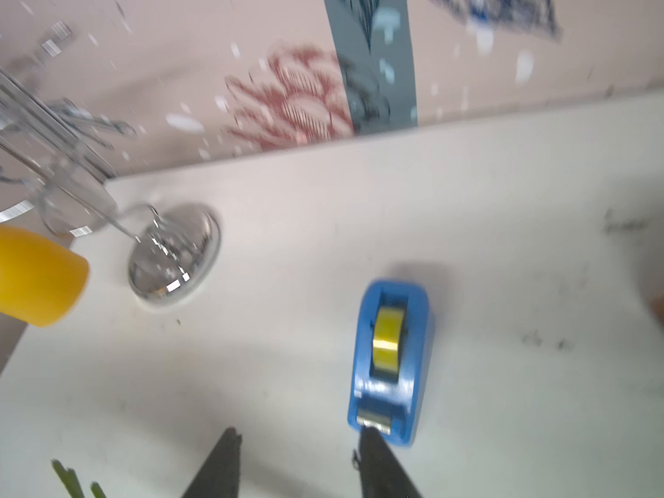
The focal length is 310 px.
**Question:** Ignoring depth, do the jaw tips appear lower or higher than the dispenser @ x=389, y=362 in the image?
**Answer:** lower

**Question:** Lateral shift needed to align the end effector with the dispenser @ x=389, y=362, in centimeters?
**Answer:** right 6.6

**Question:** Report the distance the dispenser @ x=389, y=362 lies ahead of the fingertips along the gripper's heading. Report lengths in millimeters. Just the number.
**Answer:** 114

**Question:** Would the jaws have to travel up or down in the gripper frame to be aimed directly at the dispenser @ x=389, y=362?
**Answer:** down

